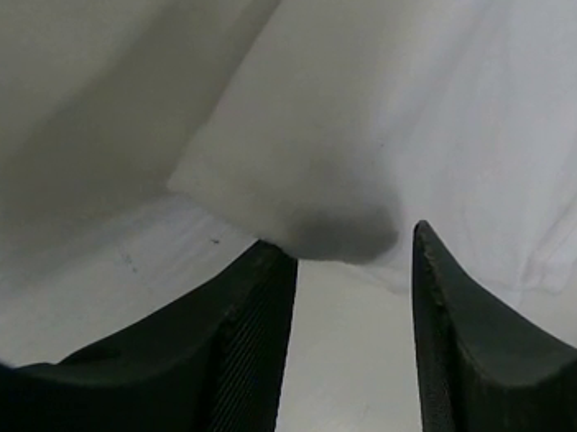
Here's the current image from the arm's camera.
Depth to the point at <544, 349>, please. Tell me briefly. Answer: That's 0.076 m.
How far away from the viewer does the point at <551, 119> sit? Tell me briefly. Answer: Its depth is about 0.215 m.
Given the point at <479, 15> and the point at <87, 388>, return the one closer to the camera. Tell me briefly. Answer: Looks like the point at <87, 388>.
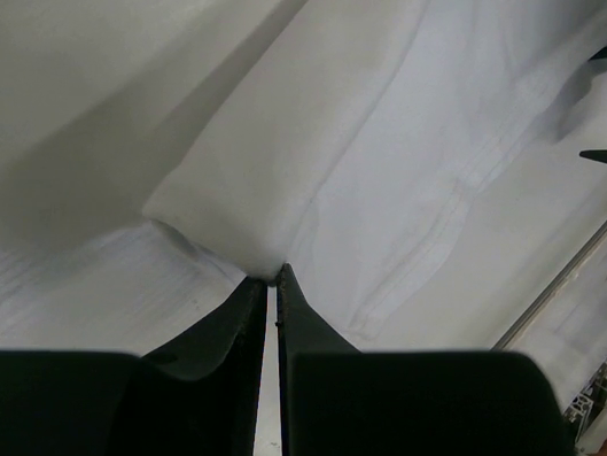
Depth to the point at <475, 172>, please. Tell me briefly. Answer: That's 0.275 m.
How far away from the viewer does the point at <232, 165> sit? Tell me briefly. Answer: Its depth is about 0.162 m.
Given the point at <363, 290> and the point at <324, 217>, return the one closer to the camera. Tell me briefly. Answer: Looks like the point at <324, 217>.
